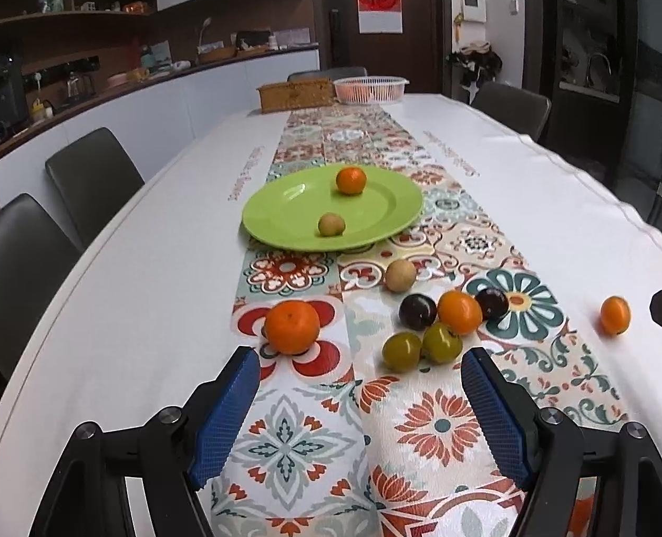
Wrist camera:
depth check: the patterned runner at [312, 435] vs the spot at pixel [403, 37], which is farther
the spot at pixel [403, 37]

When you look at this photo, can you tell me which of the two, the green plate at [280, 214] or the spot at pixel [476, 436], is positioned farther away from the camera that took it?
the green plate at [280, 214]

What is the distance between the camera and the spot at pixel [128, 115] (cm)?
113.7 centimetres

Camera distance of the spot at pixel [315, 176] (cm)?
45.8 centimetres

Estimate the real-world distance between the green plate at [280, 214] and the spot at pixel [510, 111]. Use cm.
73.0 centimetres

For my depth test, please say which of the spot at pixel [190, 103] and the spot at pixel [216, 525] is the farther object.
the spot at pixel [190, 103]

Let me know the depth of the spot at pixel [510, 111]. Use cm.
71.0 centimetres

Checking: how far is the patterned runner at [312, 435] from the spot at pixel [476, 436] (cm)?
10.4 centimetres

